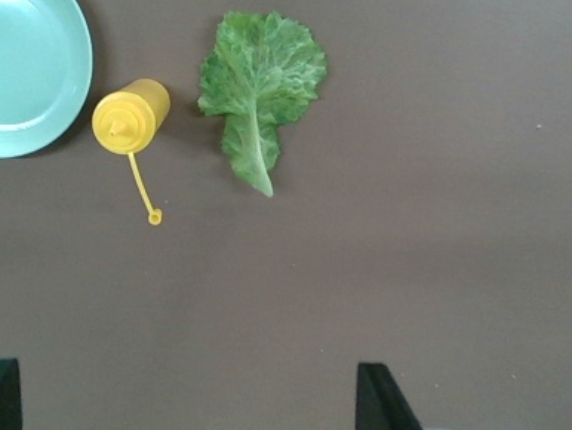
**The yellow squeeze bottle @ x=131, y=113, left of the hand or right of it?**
Left, no doubt.

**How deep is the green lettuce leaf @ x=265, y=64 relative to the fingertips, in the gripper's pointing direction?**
Around 39.5 cm to go.

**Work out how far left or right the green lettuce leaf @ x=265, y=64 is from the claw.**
That's 4.7 cm right.

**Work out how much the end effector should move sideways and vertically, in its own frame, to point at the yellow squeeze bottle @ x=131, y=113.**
Shift 6.1 cm left and 6.9 cm up.

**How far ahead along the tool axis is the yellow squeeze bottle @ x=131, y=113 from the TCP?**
Approximately 26.9 cm.

